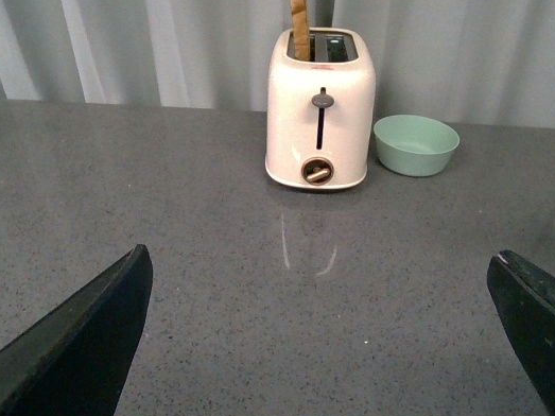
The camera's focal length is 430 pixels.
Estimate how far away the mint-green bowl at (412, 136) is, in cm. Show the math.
Real size ≈ 11.2 cm
Opposite edges: (377, 145), (457, 145)
Size in the image = 457 − 377 = 80 px
Distance from the camera = focal length × real size / size in the image = 430 × 11.2 / 80 = 60.2 cm
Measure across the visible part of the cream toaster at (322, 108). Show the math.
Real size ≈ 12.4 cm
Opposite edges: (267, 106), (372, 110)
Size in the image = √((372 − 267)² + (110 − 106)²) = 105 px
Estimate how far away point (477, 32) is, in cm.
67.5
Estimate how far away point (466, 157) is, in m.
0.648
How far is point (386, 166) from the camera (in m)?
0.603
